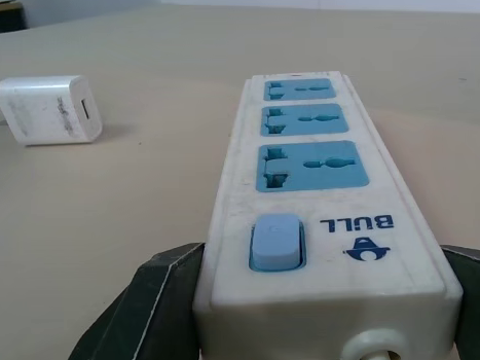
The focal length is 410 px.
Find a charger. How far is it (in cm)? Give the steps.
Position in the image: (48, 109)
Edges: (47, 76), (50, 144)
Apparent size = sqrt((50 - 47)**2 + (144 - 76)**2) = 68 px
Actual size ~ 3.9 cm
Depth = focal length * actual size / apparent size = 410 * 3.9 / 68 = 23.5 cm
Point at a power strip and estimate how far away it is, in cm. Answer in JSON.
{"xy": [309, 169], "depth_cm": 12.4}
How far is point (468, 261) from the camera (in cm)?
8.2
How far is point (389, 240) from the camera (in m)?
0.092
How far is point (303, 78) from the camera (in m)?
0.208
